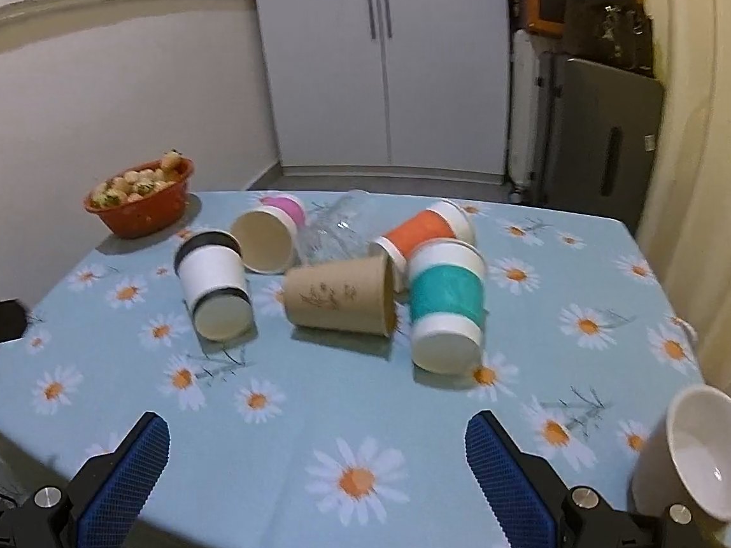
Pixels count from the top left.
Input: Approaching the white-and-black cup at pixel 216,284 to sweep it over to the brown kraft cup at pixel 339,296: come at it from the right or left, in camera terms?
Output: left
Input: If a vertical crop line were drawn between the white-and-black cup at pixel 216,284 and the brown kraft cup at pixel 339,296, which side, left or right, should you keep to retain the brown kraft cup at pixel 339,296?
Output: right
Input: In a 1x2 grid whose cells are indexed by decreasing x, which cell contains the dark case at pixel 598,137, column 1 or column 0?
Output: column 0
